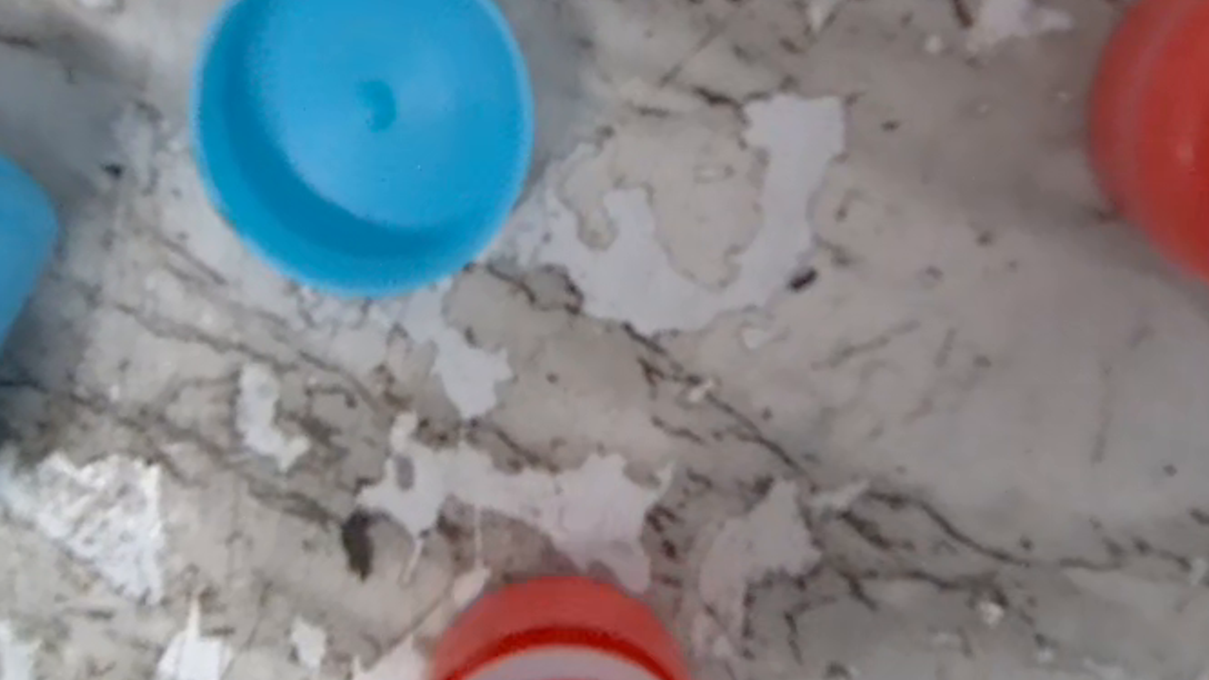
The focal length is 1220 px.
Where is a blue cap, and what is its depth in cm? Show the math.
Pixel: (364, 124)
Edges: (195, 114), (533, 114)
Size in pixels = 533 − 195 = 338 px
Physical size ≈ 2.7 cm
Distance from the camera = focal length × physical size ÷ size in pixels = 1220 × 2.7 ÷ 338 = 9.7 cm
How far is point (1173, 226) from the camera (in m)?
0.094
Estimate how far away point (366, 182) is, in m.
0.102
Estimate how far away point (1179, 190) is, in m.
0.092
